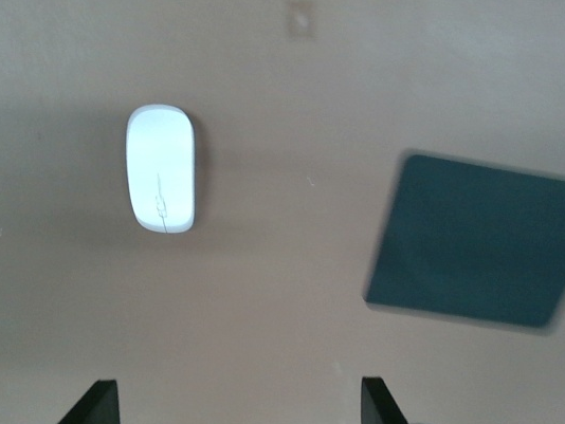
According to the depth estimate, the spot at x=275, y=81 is 35.9 cm from the camera.
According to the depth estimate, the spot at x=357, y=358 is 44.8 cm from the camera.
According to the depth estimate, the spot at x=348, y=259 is 41.2 cm from the camera.
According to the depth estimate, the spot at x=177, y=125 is 35.7 cm from the camera.
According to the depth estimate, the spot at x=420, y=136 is 37.7 cm from the camera.
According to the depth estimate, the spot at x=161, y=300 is 42.0 cm from the camera.
